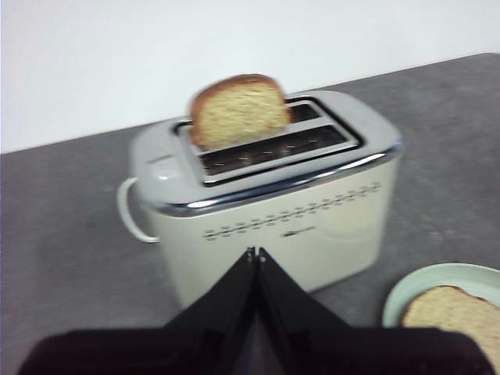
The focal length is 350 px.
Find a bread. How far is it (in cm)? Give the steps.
Pixel: (244, 108)
Edge pixels: (192, 121), (283, 98)
Apparent size = sqrt((283 - 192)^2 + (121 - 98)^2) = 94 px
Actual size: about 9.4 cm
Distance = focal length * actual size / apparent size = 350 * 9.4 / 94 = 35.0 cm
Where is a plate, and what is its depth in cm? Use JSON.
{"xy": [480, 280], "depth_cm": 40.1}
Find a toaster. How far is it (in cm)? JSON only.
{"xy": [302, 193], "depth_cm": 29.1}
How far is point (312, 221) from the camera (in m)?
0.319
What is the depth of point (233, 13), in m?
0.687
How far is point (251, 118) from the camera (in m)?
0.356
